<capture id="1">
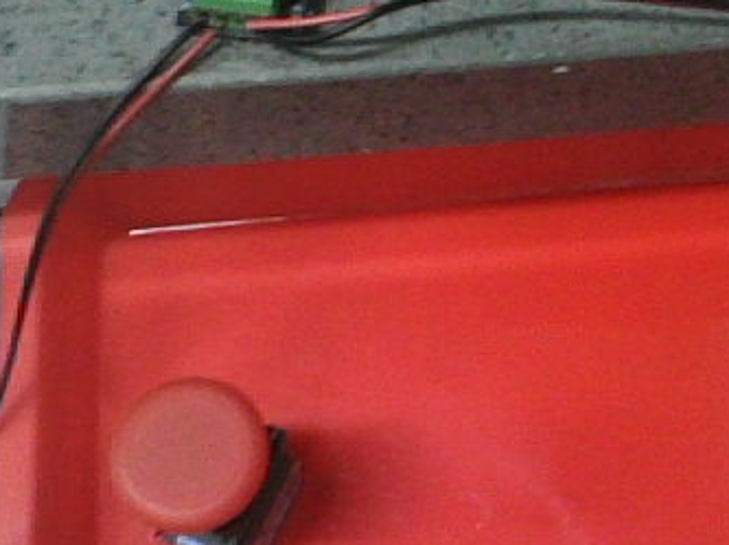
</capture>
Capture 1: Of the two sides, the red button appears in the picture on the left.
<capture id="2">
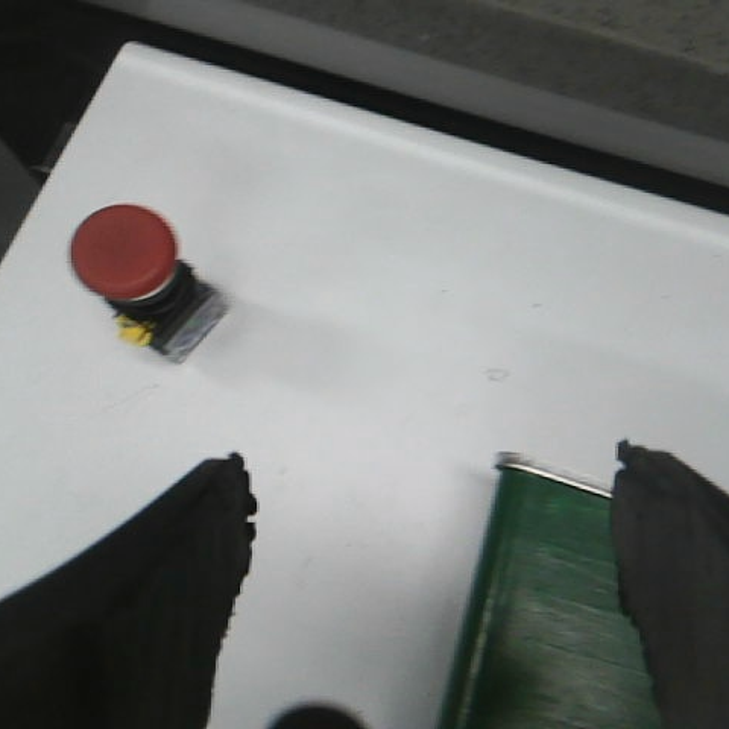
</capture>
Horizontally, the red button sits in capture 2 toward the left.
